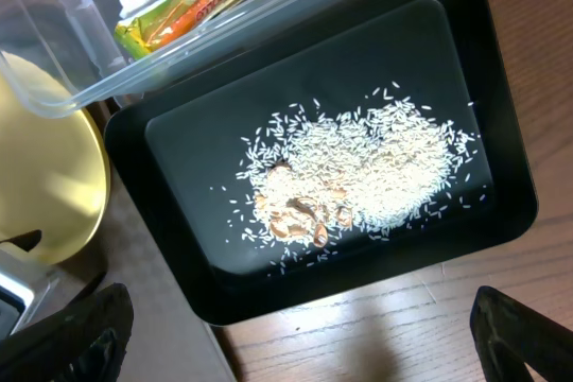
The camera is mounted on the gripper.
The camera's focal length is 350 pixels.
Prompt: Please estimate the fingertips' distance from the black tray seen at 353,51.
1) 442 millimeters
2) 209 millimeters
Response: 2

Prompt: In this image, how far are the gripper's fingertips from the yellow plate seen at 35,165?
1) 552 millimeters
2) 179 millimeters
3) 314 millimeters
4) 968 millimeters
Response: 3

